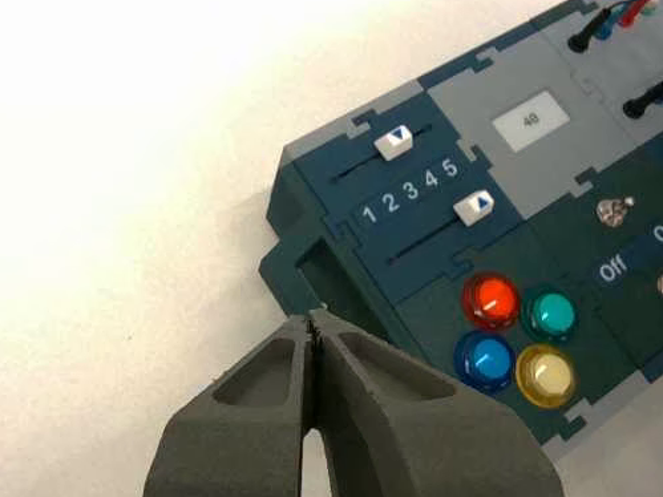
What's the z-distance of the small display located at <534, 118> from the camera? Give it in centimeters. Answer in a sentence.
The distance between the lens and the small display located at <534, 118> is 37.6 centimeters.
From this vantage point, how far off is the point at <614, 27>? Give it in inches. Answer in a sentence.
The distance from the camera to the point at <614, 27> is 16.2 inches.
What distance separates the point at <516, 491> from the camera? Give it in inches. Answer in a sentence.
From where the picture was taken, the point at <516, 491> is about 2.9 inches away.
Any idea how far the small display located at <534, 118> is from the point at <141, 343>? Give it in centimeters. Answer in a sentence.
The straight-line distance between the small display located at <534, 118> and the point at <141, 343> is 29.0 centimeters.
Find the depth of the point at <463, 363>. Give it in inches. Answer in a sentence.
From the lens, the point at <463, 363> is about 12.2 inches away.
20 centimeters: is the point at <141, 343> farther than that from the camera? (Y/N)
Y
